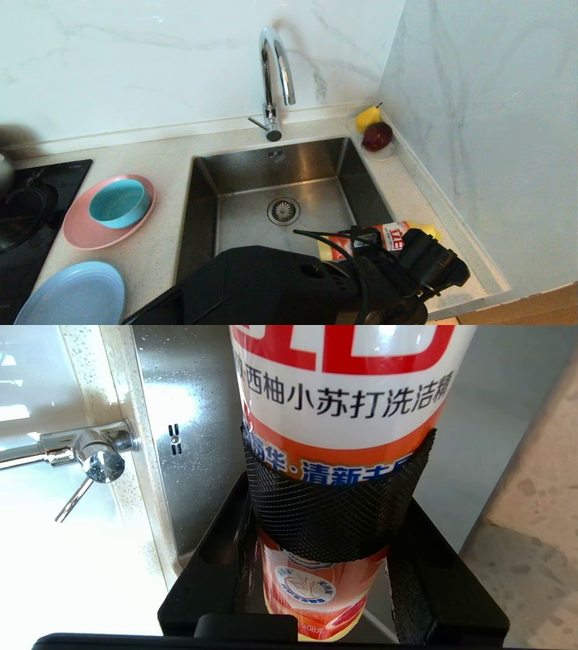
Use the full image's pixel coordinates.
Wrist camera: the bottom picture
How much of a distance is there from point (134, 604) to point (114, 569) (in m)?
0.124

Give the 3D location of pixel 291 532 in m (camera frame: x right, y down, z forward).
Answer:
(0.001, 0.012, 0.086)

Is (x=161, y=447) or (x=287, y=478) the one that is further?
(x=161, y=447)

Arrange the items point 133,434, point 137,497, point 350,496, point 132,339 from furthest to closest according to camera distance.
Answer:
point 137,497, point 133,434, point 132,339, point 350,496

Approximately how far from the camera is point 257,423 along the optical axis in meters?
0.069

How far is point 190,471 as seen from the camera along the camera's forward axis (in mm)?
479

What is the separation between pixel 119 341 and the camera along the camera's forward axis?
357mm

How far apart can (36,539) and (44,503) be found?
0.069 m

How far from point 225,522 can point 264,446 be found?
40mm

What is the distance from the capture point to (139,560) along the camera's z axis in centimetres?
62.4

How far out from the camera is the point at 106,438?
1.320ft

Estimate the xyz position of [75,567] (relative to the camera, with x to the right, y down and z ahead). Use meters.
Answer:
(-0.393, 0.138, 0.534)

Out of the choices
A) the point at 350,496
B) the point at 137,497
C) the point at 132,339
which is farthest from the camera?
the point at 137,497

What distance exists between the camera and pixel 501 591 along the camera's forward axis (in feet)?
0.313

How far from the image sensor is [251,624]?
6.6cm

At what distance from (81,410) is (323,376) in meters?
0.498

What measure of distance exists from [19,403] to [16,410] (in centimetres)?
1.0

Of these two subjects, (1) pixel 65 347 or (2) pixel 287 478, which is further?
(1) pixel 65 347

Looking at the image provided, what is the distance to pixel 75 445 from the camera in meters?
0.383

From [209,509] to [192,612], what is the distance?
0.479 m

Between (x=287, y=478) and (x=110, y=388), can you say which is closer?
(x=287, y=478)

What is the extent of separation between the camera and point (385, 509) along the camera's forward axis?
80 mm

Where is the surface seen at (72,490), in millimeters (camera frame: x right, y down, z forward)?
(-352, -2, 473)
